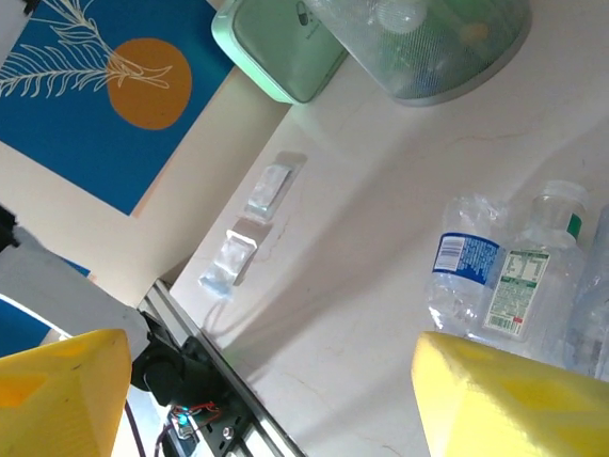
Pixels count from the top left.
If the photo were rotated a quarter turn clockwise, would the blue label at <467, 256> end up nearer the bottom or top?
A) bottom B) top
=> A
If the green-and-white label at <525, 267> is the target, is a rightward correction in the camera view the wrong move?
A) no B) yes
=> A
Ranked by vertical place in the image, with rank 1 nearest the top edge, which of the green-and-white label at <525, 267> or the white cap at <558, 189> has the lower-numbered rank?
A) the green-and-white label B) the white cap
=> B
To push the green-and-white label at <525, 267> off the farther of the photo's left and right edges, which side of it do I poke, left or right?
A) right B) left
=> A
